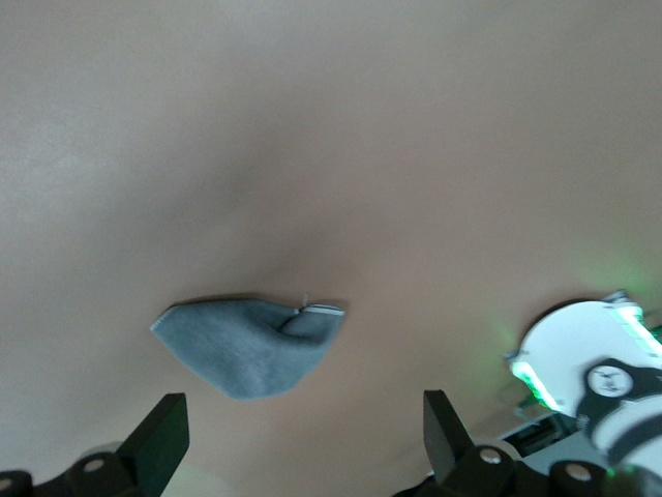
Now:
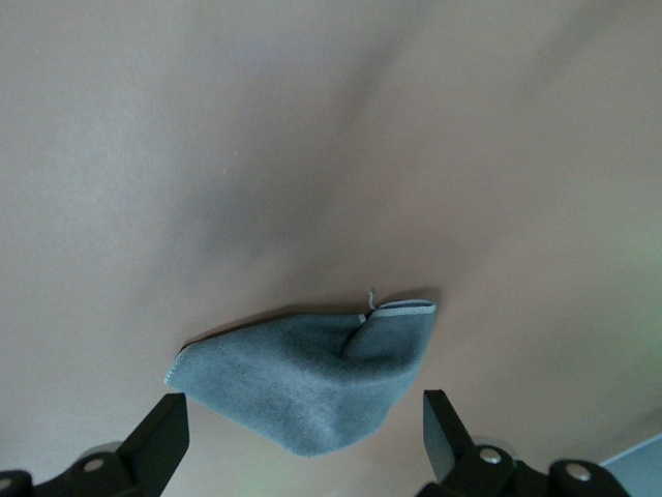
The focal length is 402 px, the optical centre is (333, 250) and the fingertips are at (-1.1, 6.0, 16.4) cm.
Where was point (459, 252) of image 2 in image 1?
[365, 281]
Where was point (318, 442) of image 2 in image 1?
[248, 389]
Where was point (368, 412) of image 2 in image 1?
[287, 375]
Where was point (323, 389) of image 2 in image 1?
[262, 350]
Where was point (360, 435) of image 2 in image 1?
[278, 390]
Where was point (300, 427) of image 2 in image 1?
[238, 377]
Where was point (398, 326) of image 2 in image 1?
[319, 320]
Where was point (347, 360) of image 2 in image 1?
[282, 334]
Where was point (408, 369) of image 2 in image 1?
[319, 348]
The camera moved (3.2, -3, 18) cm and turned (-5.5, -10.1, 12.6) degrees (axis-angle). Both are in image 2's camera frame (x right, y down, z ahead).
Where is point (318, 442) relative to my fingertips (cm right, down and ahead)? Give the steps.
In image 1: (248, 389)
Lens distortion: small
Corrected for the turn = (248, 389) rotated by (5.5, 10.1, -12.6) degrees = (348, 352)
Disparity in y = 352 - 442 = -90 px
Pixels from centre = 352 - 250 = 102 px
Depth = (focal length * move down - pixels from centre * move ahead) / disparity = (402 * (-3) - 102 * 18) / (-90) = (-1206 - 1836) / (-90) = -3042 / (-90) = 33.8 cm
Right of the camera ≈ -1.3 cm
Down from the camera ≈ 16.4 cm
Offset = (right, down, depth) - fingertips = (-1.3, 16.4, 33.8) - (-1.1, 6.0, 16.4) = (-0.2, 10.4, 17.4) cm
Would closing now pinch that exact spot? no
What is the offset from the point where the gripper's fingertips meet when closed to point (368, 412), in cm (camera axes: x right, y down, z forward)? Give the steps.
In image 1: (287, 375)
Lens distortion: small
Corrected for the turn = (287, 375) rotated by (5.5, 10.1, -12.6) degrees = (381, 333)
Disparity in y = 333 - 412 = -79 px
Pixels from centre = 333 - 250 = 83 px
Depth = (focal length * move down - pixels from centre * move ahead) / disparity = (402 * (-3) - 83 * 18) / (-79) = (-1206 - 1494) / (-79) = -2700 / (-79) = 34.2 cm
Right of the camera = (x - centre x) * depth / focal length = (368 - 333) * 34.2 / 402 = 3.0 cm
Down from the camera = (y - centre y) * depth / focal length = (412 - 250) * 34.2 / 402 = 13.8 cm
Offset = (right, down, depth) - fingertips = (3.0, 13.8, 34.2) - (-1.1, 6.0, 16.4) = (4.1, 7.8, 17.8) cm
Would closing now pinch that exact spot? no
